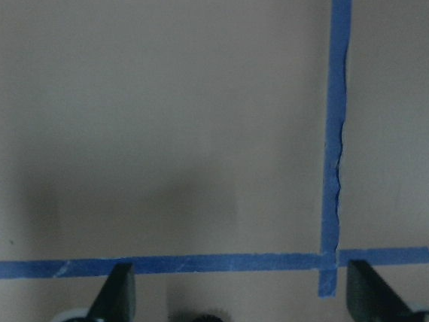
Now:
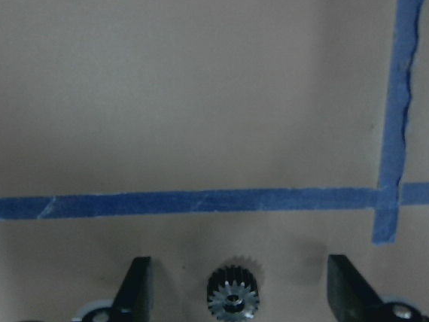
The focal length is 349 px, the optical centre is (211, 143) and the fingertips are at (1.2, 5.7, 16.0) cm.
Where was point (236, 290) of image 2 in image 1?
out of view
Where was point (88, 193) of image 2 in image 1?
[95, 257]
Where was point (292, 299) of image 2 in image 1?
out of view
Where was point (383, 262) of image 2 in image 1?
[328, 313]
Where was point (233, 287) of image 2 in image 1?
out of view
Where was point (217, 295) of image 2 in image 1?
out of view
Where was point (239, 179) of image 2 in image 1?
[214, 246]
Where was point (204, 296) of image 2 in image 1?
out of view
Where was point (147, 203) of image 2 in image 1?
[141, 265]
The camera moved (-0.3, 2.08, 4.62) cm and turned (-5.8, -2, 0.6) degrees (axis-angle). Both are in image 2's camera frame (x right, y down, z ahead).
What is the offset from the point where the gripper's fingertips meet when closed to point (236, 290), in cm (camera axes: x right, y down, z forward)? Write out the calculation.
Same point in image 1: out of view, so can't triangulate
Estimated depth: about 14.7 cm
Right of the camera = (x - centre x) * depth / focal length = (236 - 211) * 14.7 / 349 = 1.1 cm
Down from the camera = (y - centre y) * depth / focal length = (290 - 143) * 14.7 / 349 = 6.2 cm
From the fingertips = (right, down, depth) - fingertips = (1.1, 6.2, 14.7) - (1.2, 5.7, 16.0) = (-0.1, 0.5, -1.3) cm
Between the fingers? yes
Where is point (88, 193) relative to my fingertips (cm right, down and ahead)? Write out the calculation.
Same point in image 1: (95, 257)
Lens distortion: small
With the camera's turn undone = (95, 257) rotated by (5.8, 2, -0.6) degrees = (112, 219)
Disparity in y = 219 - 193 = 26 px
Pixels from centre = 219 - 143 = 76 px
Depth = (focal length * move down - pixels from centre * move ahead) / disparity = (349 * 2.08 - 76 * 4.62) / 26 = (725.92 - 351.12) / 26 = 374.8 / 26 = 14.4 cm
Right of the camera = (x - centre x) * depth / focal length = (88 - 211) * 14.4 / 349 = -5.1 cm
Down from the camera = (y - centre y) * depth / focal length = (193 - 143) * 14.4 / 349 = 2.1 cm
From the fingertips = (right, down, depth) - fingertips = (-5.1, 2.1, 14.4) - (1.2, 5.7, 16.0) = (-6.3, -3.6, -1.6) cm
Between the fingers? no
